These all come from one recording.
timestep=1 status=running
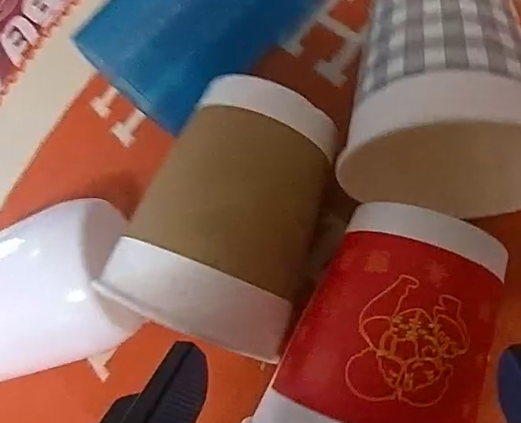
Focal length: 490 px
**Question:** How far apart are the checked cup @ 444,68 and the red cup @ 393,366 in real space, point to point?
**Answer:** 85 millimetres

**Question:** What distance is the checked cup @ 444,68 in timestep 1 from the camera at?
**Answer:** 128 millimetres

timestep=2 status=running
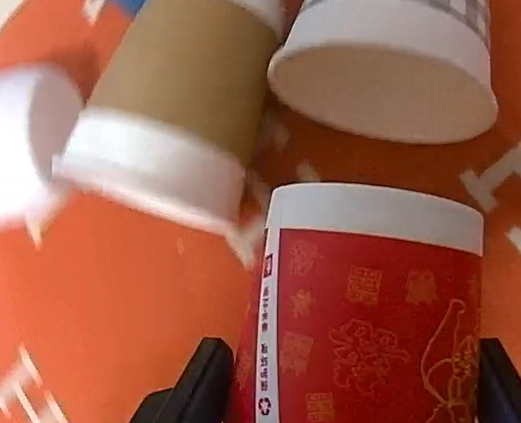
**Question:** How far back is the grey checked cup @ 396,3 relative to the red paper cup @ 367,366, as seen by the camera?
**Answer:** 36 millimetres

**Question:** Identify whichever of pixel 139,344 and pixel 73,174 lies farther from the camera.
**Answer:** pixel 139,344

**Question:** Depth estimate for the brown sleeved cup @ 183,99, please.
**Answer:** 152 millimetres

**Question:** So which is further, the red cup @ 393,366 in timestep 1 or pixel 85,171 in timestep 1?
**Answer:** pixel 85,171 in timestep 1

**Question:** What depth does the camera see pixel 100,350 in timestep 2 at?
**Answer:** 222 millimetres

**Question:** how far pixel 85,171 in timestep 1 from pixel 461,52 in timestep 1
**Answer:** 204 millimetres

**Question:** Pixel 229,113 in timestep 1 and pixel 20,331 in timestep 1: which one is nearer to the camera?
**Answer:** pixel 229,113 in timestep 1

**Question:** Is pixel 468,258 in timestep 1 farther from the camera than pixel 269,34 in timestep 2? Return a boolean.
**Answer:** false

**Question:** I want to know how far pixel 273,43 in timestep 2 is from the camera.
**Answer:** 173 millimetres

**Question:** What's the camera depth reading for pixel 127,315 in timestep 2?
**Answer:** 219 millimetres

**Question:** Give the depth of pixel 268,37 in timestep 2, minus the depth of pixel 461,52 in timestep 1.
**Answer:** 40 millimetres

